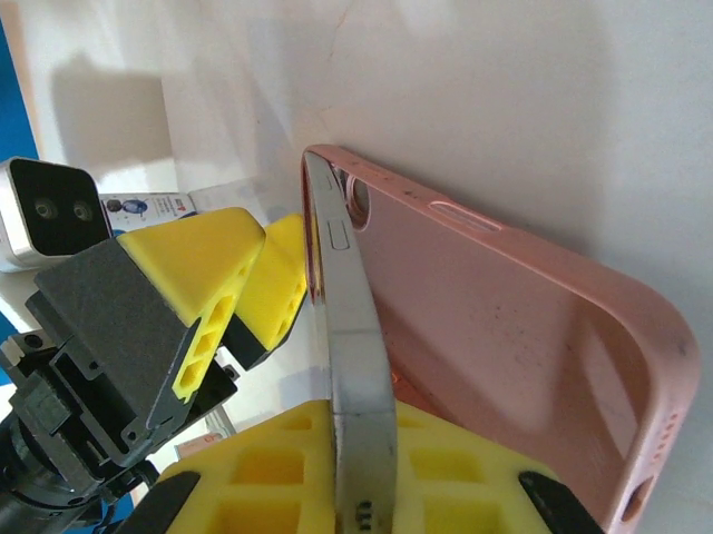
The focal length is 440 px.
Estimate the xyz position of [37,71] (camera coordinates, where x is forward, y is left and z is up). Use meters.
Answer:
(0.454, 0.332, 0.205)

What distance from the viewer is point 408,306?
5.55 inches

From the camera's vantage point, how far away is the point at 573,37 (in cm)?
8.7

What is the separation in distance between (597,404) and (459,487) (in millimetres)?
41

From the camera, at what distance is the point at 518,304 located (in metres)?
0.098

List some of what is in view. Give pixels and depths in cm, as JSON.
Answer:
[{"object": "phone case", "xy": [500, 322], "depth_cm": 10.5}]

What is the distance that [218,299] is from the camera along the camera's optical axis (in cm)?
13.5

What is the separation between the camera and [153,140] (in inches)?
20.84

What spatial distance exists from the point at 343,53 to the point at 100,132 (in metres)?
0.452

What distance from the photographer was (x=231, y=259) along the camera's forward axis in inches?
5.41

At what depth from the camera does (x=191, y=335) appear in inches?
5.05

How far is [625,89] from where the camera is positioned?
0.266 feet

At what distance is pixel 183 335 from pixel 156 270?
0.021m

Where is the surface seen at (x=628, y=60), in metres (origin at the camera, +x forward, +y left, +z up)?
(0.080, -0.051, 0.038)

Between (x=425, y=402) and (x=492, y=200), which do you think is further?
(x=425, y=402)

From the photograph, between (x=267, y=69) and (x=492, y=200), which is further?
(x=267, y=69)

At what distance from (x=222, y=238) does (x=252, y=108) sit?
0.137m

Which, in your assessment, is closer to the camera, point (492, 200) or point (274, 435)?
point (274, 435)
